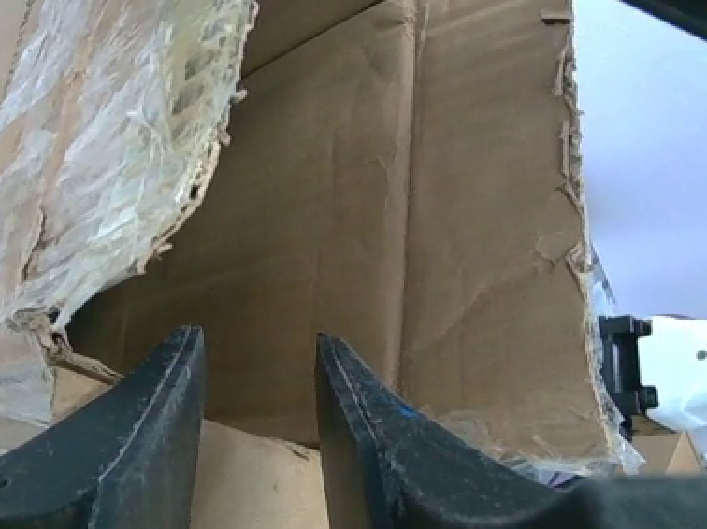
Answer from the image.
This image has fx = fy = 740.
the spot at column 704, row 124 depth: 71 cm
measured depth of the spot at column 646, row 103: 73 cm
camera range to the spot at column 298, row 251: 24 cm
the spot at column 571, row 285 distance from viewpoint: 19 cm
